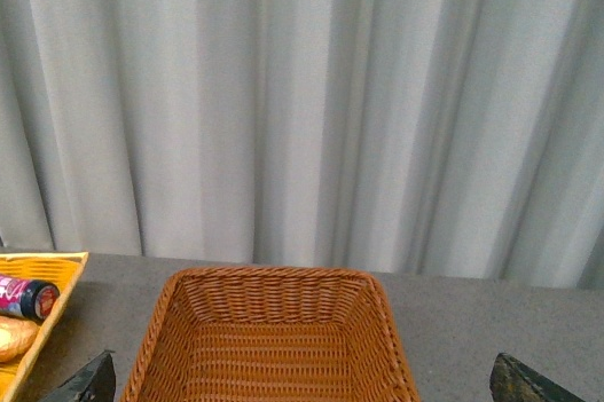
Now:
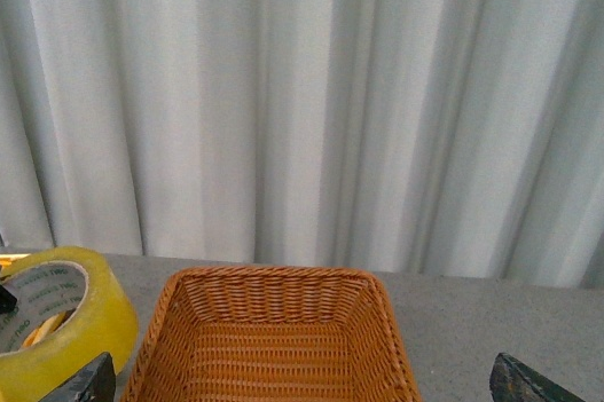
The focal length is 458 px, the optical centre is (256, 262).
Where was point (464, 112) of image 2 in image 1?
[462, 114]
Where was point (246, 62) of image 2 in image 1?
[246, 63]
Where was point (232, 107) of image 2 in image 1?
[231, 108]
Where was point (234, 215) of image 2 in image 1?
[233, 216]
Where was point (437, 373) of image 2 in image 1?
[435, 373]
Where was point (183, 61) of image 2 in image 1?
[183, 62]
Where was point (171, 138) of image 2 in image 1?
[170, 138]
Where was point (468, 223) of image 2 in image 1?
[466, 224]
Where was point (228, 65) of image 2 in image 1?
[227, 67]
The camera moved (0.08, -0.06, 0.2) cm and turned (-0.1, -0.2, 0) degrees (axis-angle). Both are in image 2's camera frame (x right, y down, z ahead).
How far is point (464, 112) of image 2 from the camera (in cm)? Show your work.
In image 1: (462, 114)
Lens distortion: small
Corrected for the turn = (462, 114) rotated by (0.1, 0.2, 0) degrees = (464, 113)
Parallax in y = 113 - 112 = 1 px, too small to triangulate
Estimated depth ~ 58.9 cm
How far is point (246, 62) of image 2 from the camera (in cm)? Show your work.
In image 1: (246, 63)
Lens distortion: small
Corrected for the turn = (246, 63) rotated by (0.1, 0.2, 0) degrees = (248, 62)
Parallax in x = 248 - 246 = 2 px, too small to triangulate
Estimated depth ~ 55.1 cm
